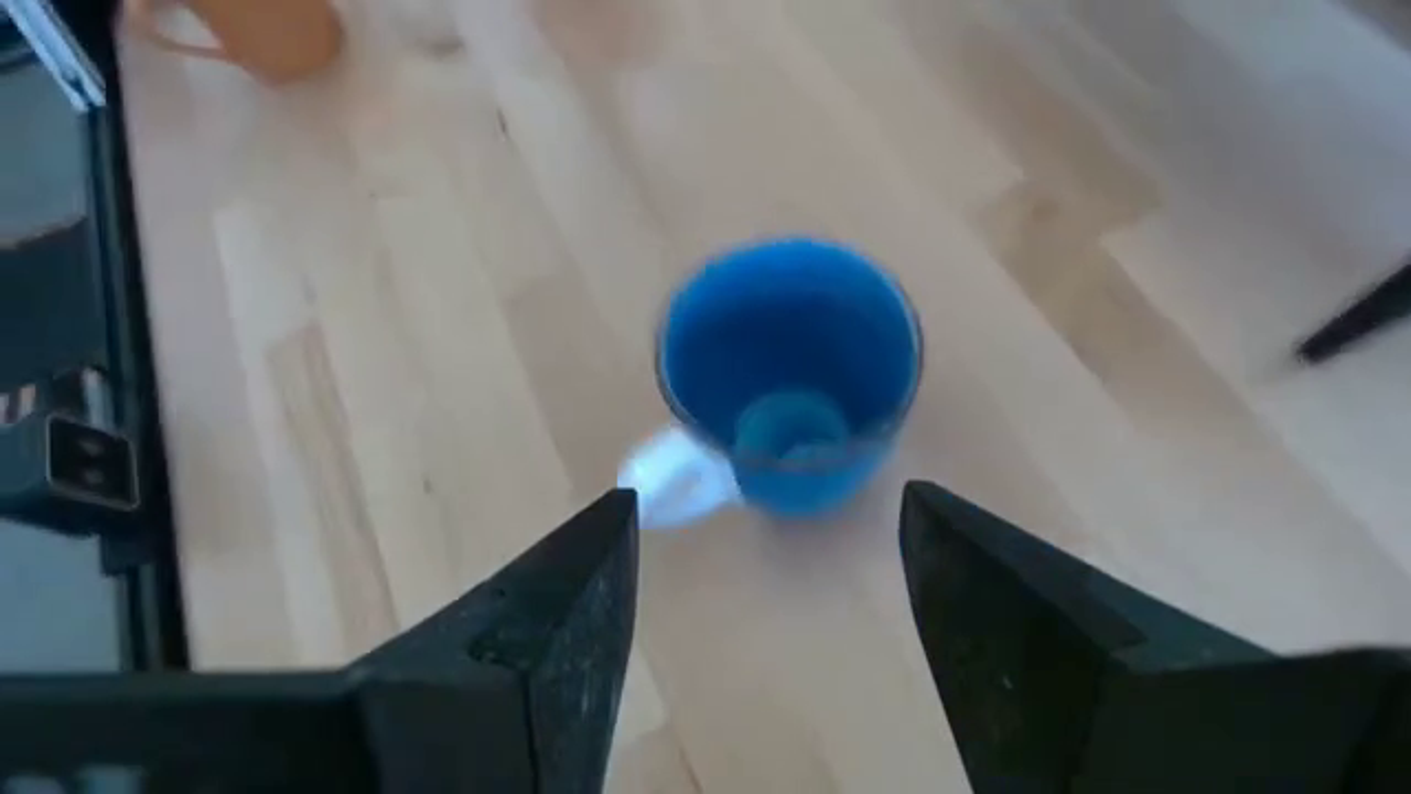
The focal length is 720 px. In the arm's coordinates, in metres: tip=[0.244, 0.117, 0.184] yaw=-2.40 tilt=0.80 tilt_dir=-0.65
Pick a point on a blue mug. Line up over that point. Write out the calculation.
Blue mug: at (790, 376)
Going straight down, the gripper lands at: (818, 650)
Error right in the image ~ -0.005 m
Error up in the image ~ 0.109 m
Image right, in the arm's axes = (cos(yaw), sin(yaw)) = (cos(-2.40), sin(-2.40)) = (-0.737, -0.675)
Image up, in the arm's axes = (-sin(yaw), cos(yaw)) = (0.675, -0.737)
Move = error right * image right + error up * image up = -0.005 * (-0.737, -0.675) + 0.109 * (0.675, -0.737) = (0.077, -0.077) m
New position = tip + move = (0.244, 0.117) + (0.077, -0.077) = (0.321, 0.040) m
Length of the move = sqrt(0.077**2 + (-0.077)**2) = 0.109 m
Lined up already (within 0.02 m)? 0.109 >= 0.02, so no
